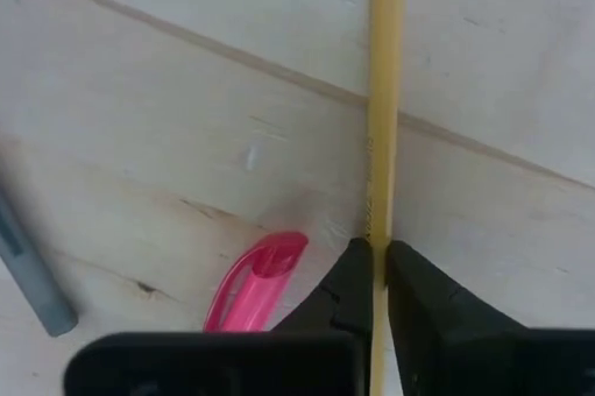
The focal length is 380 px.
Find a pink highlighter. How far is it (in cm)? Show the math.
Pixel: (274, 255)
Endpoints: (230, 270), (280, 296)
Size in pixels = sqrt((280 - 230)^2 + (296 - 270)^2) = 56 px
Actual size: about 1.6 cm
Depth = focal length * actual size / size in pixels = 380 * 1.6 / 56 = 10.9 cm
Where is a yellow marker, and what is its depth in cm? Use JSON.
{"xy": [385, 40], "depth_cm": 8.9}
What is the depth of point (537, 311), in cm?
11.1
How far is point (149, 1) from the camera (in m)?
0.087
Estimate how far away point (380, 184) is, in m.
0.098
